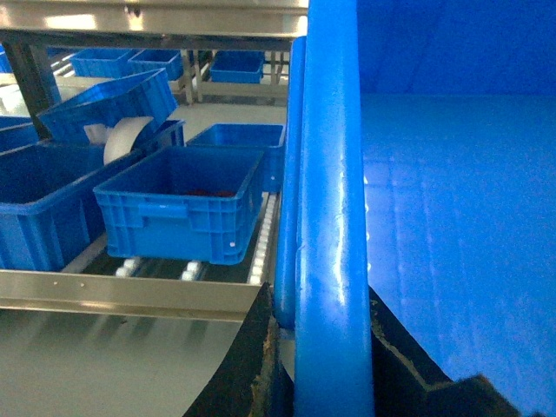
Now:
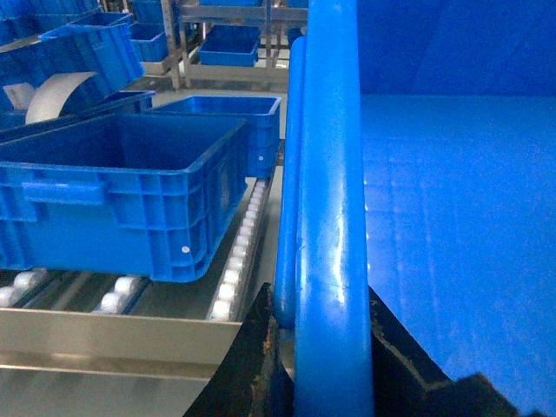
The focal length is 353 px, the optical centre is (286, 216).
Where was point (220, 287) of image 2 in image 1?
[252, 268]
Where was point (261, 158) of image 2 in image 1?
[273, 178]
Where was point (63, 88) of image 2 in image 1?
[131, 130]
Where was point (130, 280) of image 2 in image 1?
[195, 263]
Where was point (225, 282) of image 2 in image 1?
[255, 265]
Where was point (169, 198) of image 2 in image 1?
[225, 213]
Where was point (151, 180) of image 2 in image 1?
[215, 203]
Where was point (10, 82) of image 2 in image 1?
[89, 123]
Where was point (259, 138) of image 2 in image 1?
[271, 163]
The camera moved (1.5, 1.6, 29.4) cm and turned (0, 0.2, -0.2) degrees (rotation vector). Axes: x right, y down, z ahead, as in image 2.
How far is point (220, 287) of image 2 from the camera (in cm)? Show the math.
In image 1: (252, 268)
Lens distortion: small
With the camera's turn undone = (252, 268) rotated by (0, -0.2, 0.2) degrees = (251, 268)
Shift in x = 251 - 220 = 31 px
Pixels from centre = 251 - 286 = -35 px
Depth = (focal length * move right - pixels from centre * move ahead) / shift = (353 * 1.5 - (-35) * 29.4) / 31 = (529.5 - (-1029)) / 31 = 1558.5 / 31 = 50.3 cm
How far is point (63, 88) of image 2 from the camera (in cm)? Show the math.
In image 1: (131, 130)
Lens distortion: small
With the camera's turn undone = (131, 130) rotated by (0, -0.2, 0.2) degrees = (130, 129)
Shift in x = 130 - 63 = 67 px
Pixels from centre = 130 - 286 = -156 px
Depth = (focal length * move right - pixels from centre * move ahead) / shift = (353 * 1.5 - (-156) * 29.4) / 67 = (529.5 - (-4586.4)) / 67 = 5115.9 / 67 = 76.4 cm
